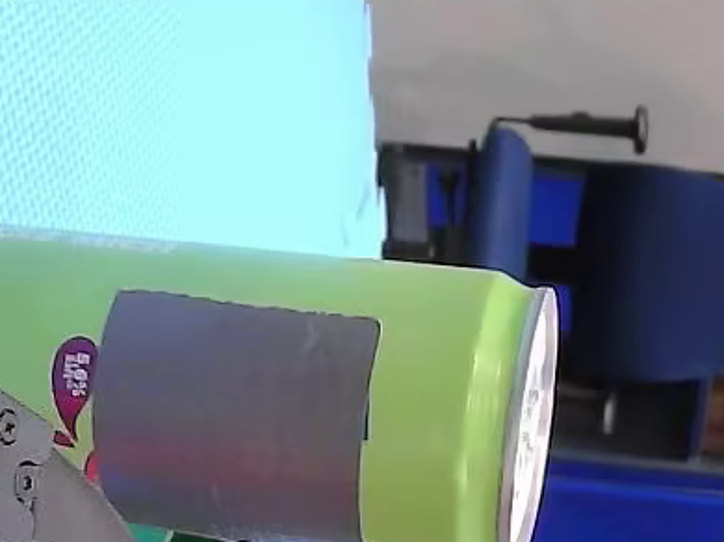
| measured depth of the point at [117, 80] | 37.4 cm |
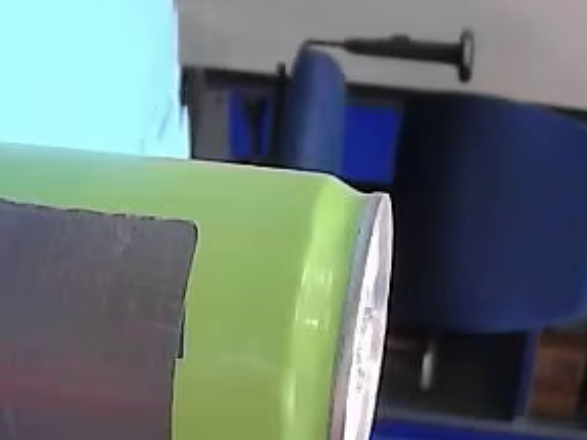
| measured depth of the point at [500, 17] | 255.4 cm |
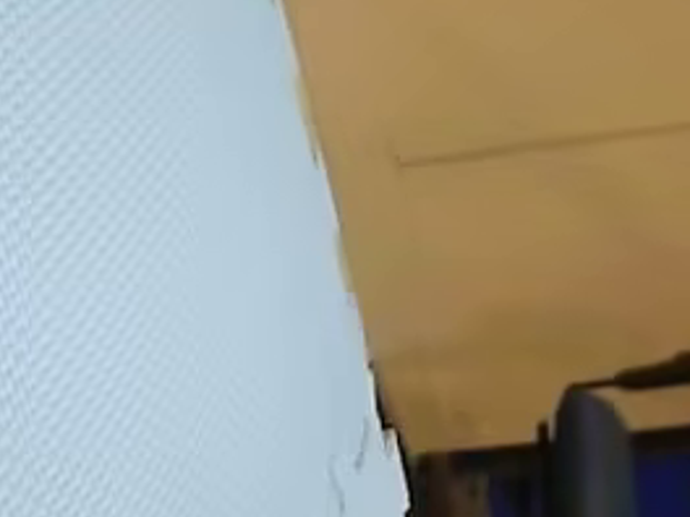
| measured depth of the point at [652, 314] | 245.3 cm |
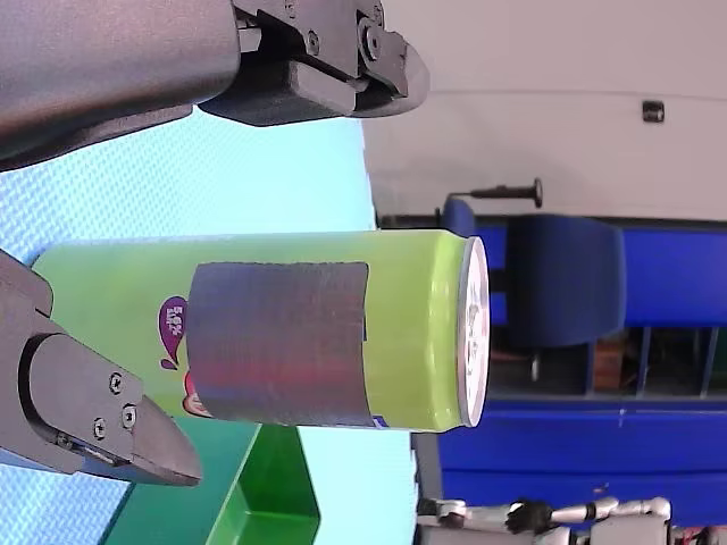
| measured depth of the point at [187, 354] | 21.2 cm |
